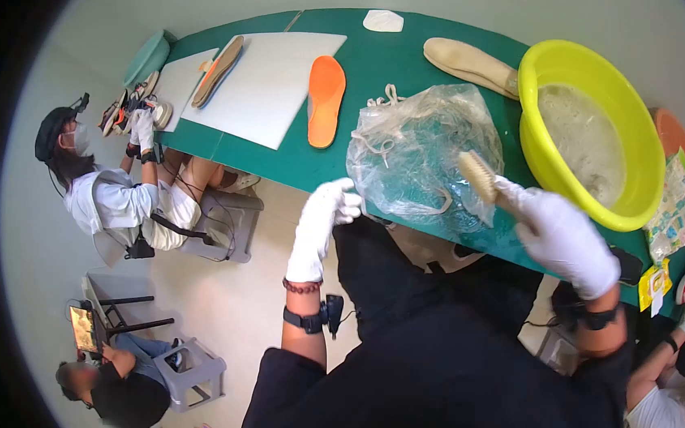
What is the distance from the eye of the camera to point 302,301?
1.191 feet

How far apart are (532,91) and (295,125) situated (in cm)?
49.0

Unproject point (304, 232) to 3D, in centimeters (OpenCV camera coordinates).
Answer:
(-5.8, 2.7, 37.0)

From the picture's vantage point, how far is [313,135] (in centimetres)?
51.4

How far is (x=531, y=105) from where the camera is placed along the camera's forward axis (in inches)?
10.40

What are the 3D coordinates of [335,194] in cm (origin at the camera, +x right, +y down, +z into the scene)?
(-1.1, -3.1, 38.7)

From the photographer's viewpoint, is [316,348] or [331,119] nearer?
[316,348]

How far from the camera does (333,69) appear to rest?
1.712 feet

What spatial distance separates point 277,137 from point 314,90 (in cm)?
14.0

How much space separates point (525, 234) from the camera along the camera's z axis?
8.97 inches

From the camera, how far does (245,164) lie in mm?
578

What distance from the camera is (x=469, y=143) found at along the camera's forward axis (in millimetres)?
441

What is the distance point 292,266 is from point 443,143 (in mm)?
366

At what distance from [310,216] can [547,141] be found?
373 millimetres

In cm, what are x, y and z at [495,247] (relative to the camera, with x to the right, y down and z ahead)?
(28.5, 6.3, 40.1)

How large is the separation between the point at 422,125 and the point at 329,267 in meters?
0.436

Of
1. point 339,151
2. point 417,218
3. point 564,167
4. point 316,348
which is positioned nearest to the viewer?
point 564,167

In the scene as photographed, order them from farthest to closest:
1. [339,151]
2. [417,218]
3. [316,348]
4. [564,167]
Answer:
[339,151], [417,218], [316,348], [564,167]

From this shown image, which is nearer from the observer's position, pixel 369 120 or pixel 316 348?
pixel 316 348

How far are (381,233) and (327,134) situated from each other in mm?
304

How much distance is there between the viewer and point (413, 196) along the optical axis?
460 mm

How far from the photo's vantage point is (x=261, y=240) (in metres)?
1.375
